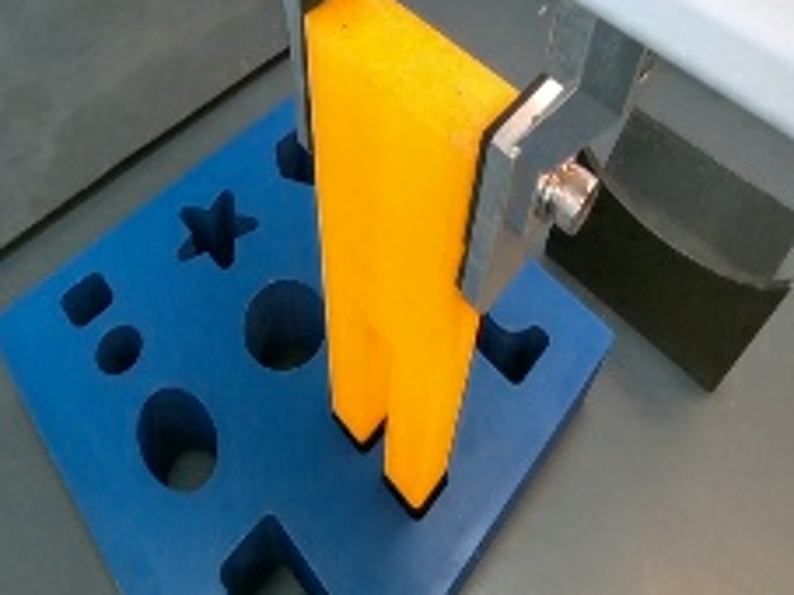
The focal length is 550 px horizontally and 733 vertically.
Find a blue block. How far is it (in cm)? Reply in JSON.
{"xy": [173, 334], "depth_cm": 27.2}
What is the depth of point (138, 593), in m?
0.215
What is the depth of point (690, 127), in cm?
43.0
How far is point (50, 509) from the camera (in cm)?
28.0
